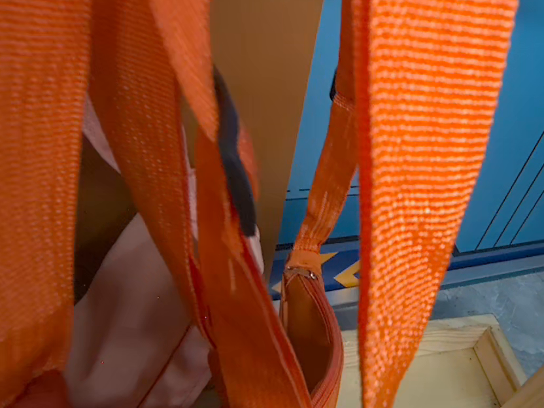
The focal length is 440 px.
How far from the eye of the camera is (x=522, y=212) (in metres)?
0.585

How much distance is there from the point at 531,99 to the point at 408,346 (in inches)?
18.31

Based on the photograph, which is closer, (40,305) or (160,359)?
(40,305)

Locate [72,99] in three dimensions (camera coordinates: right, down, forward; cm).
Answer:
(-4.4, -2.2, 11.5)

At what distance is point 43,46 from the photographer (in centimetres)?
10.5

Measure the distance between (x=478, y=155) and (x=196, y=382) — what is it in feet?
0.957

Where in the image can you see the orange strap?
(428, 95)

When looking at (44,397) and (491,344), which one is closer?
(44,397)

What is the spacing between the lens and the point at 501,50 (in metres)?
0.069

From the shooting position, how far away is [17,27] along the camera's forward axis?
99 mm

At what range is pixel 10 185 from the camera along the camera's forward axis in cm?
11.1

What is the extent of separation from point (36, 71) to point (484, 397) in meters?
0.516

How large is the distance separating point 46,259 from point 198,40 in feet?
0.217

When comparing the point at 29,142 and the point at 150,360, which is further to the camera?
the point at 150,360

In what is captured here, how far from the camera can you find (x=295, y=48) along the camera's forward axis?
34.3 cm

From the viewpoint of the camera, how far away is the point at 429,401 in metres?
0.456

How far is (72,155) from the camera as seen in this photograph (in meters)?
0.121

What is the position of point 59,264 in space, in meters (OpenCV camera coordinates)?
(-0.052, 0.015, 0.130)
